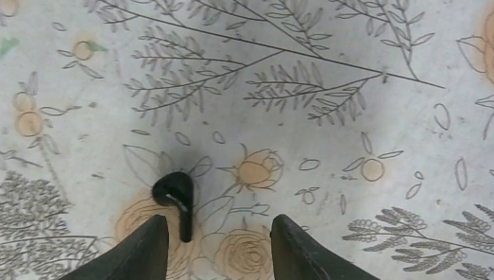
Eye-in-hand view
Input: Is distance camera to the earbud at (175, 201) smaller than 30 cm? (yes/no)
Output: Yes.
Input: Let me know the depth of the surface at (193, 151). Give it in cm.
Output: Around 17.6 cm.
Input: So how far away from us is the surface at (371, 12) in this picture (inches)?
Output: Around 6.6 in.
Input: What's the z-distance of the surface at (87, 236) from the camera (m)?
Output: Around 0.183 m.
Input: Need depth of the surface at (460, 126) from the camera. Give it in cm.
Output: Around 16.8 cm.
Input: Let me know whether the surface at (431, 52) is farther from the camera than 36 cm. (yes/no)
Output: No.
